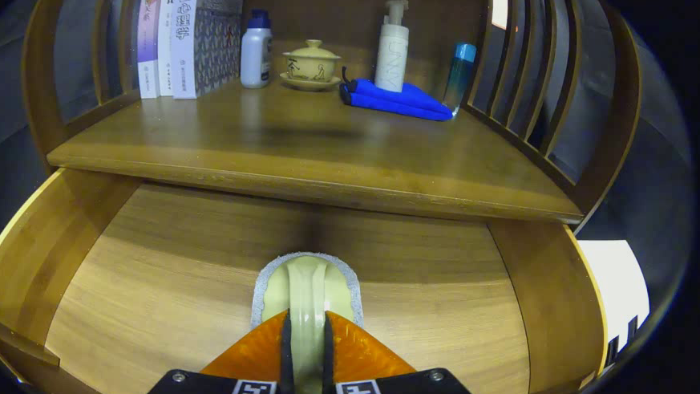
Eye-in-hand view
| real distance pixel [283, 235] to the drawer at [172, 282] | 12 centimeters |
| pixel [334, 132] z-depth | 22 centimeters |
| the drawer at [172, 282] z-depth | 18 centimeters |
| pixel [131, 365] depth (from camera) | 10 centimeters |
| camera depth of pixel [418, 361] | 17 centimeters |
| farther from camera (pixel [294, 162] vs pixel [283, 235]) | pixel [283, 235] |
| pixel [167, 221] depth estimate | 23 centimeters |
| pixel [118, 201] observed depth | 22 centimeters |
